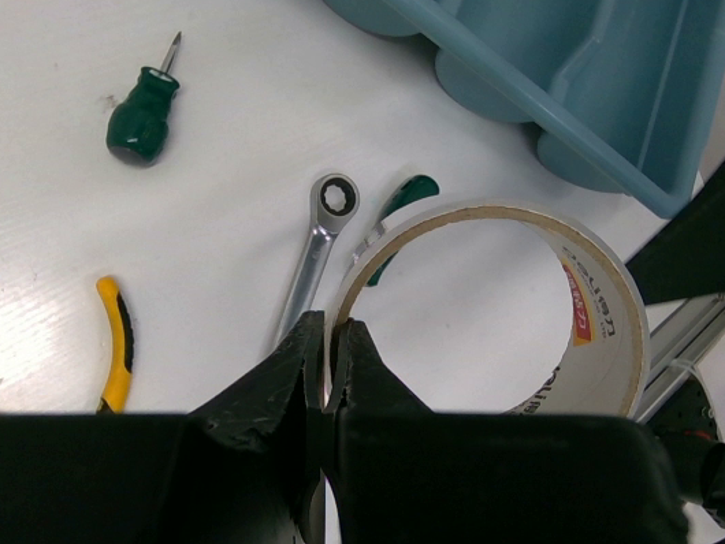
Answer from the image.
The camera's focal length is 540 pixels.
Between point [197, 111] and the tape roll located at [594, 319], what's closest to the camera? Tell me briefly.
The tape roll located at [594, 319], I think.
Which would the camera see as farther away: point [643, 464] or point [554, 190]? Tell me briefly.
It would be point [554, 190].
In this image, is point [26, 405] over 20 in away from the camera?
No
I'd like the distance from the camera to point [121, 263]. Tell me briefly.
Estimated at 13.1 in.
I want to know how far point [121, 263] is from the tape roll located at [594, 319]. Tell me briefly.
About 11.0 in, straight-line.
